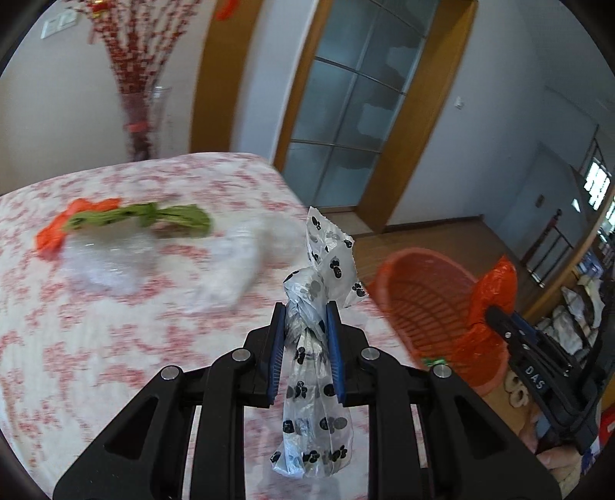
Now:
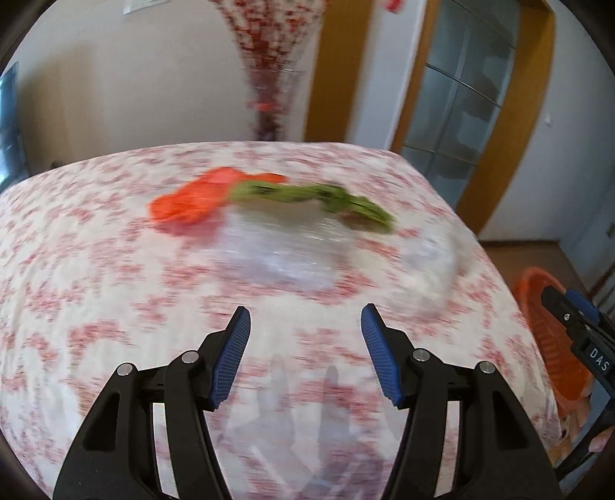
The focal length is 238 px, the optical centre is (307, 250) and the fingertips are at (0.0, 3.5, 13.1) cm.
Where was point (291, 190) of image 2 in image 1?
[98, 217]
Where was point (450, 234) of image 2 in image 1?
[260, 229]
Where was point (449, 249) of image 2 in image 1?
[252, 244]
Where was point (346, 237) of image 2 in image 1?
[149, 248]
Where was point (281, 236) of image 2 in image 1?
[98, 253]
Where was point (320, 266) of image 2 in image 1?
[127, 274]
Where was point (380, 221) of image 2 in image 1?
[194, 226]
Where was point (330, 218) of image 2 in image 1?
[140, 232]
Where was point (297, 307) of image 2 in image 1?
[111, 309]
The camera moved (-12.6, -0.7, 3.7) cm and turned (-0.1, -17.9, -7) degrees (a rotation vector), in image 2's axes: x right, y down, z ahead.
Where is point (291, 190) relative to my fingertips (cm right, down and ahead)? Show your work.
Match in image 1: (98, 217)
Lens distortion: too large to triangulate
Depth: about 17.5 cm
Right of the camera = (x - centre x) * depth / focal length = (291 - 307) * 17.5 / 238 = -1.2 cm
Down from the camera = (y - centre y) * depth / focal length = (190 - 250) * 17.5 / 238 = -4.4 cm
Offset = (right, down, depth) - fingertips = (-1.2, -4.4, 17.5) - (0.0, 3.5, 13.1) = (-1.2, -7.9, 4.4) cm
Between the fingers? no
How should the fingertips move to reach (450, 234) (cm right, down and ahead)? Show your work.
Match in image 1: (260, 229)
Lens distortion: too large to triangulate
Depth: about 22.8 cm
Right of the camera: about 15.9 cm
Down from the camera: about -1.8 cm
Offset = (right, down, depth) - fingertips = (15.9, -1.8, 22.8) - (0.0, 3.5, 13.1) = (15.9, -5.3, 9.7) cm
Between the fingers? no
